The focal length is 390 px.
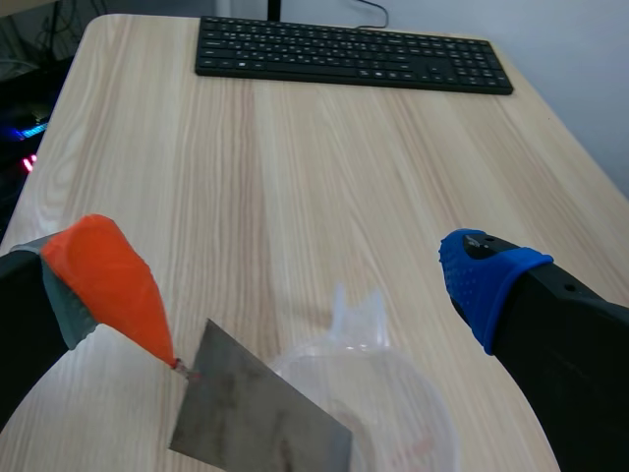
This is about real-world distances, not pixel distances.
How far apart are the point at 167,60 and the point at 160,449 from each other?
16.92 inches

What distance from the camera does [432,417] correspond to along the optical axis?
25.6cm

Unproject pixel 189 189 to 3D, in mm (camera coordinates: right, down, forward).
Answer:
(-119, -40, 349)

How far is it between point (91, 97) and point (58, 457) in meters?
0.348

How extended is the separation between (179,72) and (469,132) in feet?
1.164

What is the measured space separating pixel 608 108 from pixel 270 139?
0.540 m

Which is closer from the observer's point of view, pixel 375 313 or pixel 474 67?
pixel 375 313

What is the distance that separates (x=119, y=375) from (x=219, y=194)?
16.9 cm

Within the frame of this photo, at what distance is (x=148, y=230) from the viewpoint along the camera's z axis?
0.316 metres

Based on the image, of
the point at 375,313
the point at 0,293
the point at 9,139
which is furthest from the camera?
the point at 9,139

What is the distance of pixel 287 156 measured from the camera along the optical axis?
0.392m

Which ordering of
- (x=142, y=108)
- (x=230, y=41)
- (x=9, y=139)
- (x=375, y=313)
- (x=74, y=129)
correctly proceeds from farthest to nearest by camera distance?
(x=9, y=139) → (x=230, y=41) → (x=142, y=108) → (x=74, y=129) → (x=375, y=313)

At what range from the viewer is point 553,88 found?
0.611 meters

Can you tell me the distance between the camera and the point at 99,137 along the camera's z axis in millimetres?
373

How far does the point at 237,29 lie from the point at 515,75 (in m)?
0.404

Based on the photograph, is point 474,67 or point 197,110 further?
point 474,67

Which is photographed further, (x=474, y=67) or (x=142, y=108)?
(x=474, y=67)

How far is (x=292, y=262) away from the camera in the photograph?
31.6 centimetres

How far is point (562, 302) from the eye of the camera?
0.235ft

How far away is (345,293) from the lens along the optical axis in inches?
12.01

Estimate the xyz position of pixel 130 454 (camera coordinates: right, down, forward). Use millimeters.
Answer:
(-110, 128, 220)

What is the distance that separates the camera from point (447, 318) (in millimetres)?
304

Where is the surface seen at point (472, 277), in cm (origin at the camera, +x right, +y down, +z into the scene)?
(3.9, 1.1, 9.9)
